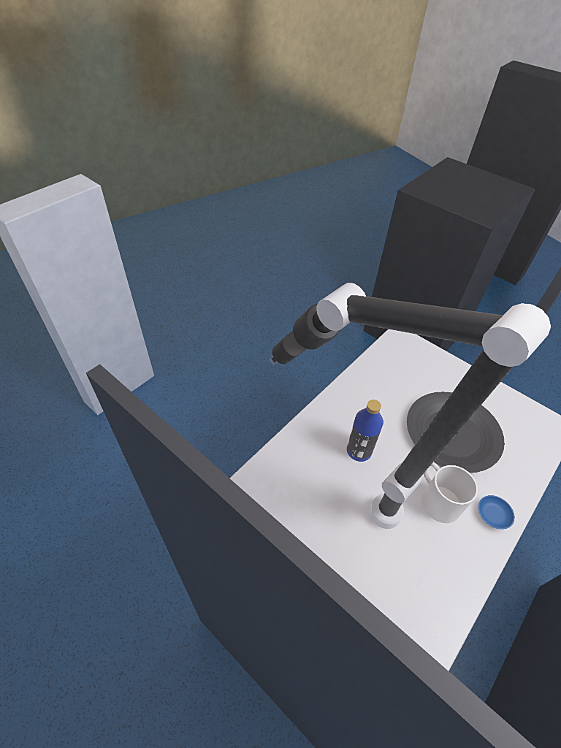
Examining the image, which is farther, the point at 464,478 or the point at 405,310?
the point at 464,478

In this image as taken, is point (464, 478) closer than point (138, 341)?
Yes

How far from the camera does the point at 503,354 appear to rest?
0.530m

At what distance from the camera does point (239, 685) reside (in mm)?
1476

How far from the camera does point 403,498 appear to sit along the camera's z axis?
0.863 m

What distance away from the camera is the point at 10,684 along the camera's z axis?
1.457 meters

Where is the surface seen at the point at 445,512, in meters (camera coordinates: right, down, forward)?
(0.355, 0.298, 0.966)

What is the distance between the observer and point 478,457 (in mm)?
1104

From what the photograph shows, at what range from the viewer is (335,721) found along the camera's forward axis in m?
0.789

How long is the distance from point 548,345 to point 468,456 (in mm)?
1821

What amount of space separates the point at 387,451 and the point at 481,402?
1.690ft

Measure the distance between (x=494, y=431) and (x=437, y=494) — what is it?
313mm

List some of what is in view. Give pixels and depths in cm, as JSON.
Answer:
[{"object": "bowl", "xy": [496, 512], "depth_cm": 101.9}, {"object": "mug", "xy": [452, 489], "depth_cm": 104.1}]

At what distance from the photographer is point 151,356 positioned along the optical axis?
7.846 feet

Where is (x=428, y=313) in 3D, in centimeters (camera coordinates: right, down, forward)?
(19.5, -8.0, 58.9)

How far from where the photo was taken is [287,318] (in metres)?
2.614

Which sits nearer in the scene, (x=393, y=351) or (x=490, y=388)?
(x=490, y=388)

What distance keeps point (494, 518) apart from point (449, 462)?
0.511 feet
